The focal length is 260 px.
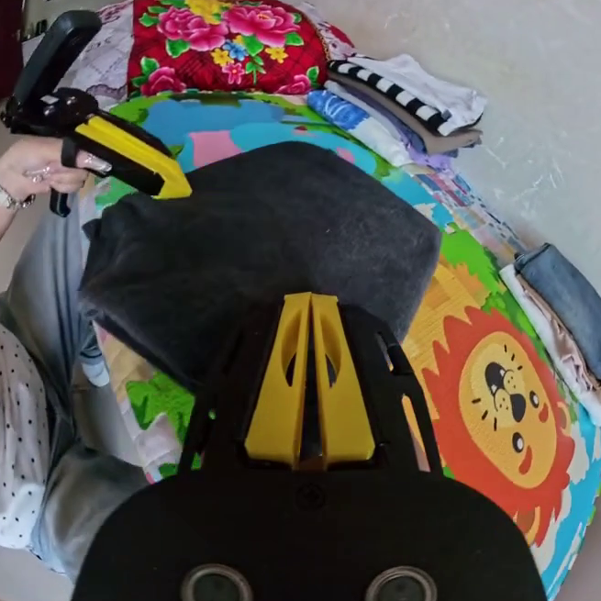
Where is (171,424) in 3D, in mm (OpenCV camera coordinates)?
(-104, 98, 178)

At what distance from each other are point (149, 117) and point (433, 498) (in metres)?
0.68

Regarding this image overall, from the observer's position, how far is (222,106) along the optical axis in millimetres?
509

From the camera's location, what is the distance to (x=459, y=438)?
22.6 cm

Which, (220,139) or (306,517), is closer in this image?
(306,517)

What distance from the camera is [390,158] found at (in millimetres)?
548

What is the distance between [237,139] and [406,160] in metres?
0.42

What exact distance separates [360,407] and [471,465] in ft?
0.88

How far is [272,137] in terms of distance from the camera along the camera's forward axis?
480mm

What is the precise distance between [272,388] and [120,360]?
7.87 inches

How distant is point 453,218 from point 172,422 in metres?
0.64

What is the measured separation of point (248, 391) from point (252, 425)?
0.01 meters

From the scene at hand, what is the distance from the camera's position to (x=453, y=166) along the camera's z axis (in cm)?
68.5

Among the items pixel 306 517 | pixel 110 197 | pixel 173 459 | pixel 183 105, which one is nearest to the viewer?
pixel 306 517

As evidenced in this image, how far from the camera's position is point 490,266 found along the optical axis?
45.0 cm

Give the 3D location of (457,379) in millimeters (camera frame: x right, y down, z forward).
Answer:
(191, 97, 270)

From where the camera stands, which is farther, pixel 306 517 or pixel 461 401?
pixel 461 401

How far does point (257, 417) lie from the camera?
0.217 ft

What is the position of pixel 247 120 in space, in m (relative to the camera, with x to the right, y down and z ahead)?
(-0.125, -0.407, 0.497)

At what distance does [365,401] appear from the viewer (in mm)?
70

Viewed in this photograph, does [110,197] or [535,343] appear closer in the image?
[110,197]

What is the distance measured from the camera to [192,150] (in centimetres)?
38.4

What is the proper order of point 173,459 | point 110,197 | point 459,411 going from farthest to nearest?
point 110,197
point 459,411
point 173,459
